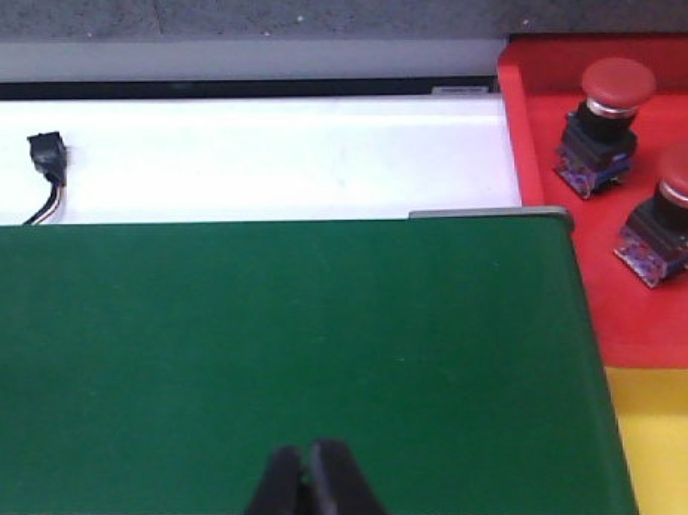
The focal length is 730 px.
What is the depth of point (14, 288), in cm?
34.6
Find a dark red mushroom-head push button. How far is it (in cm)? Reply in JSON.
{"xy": [598, 141], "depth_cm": 41.7}
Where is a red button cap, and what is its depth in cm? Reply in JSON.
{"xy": [617, 82], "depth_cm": 39.1}
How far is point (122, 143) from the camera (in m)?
0.500
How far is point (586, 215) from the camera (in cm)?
43.7
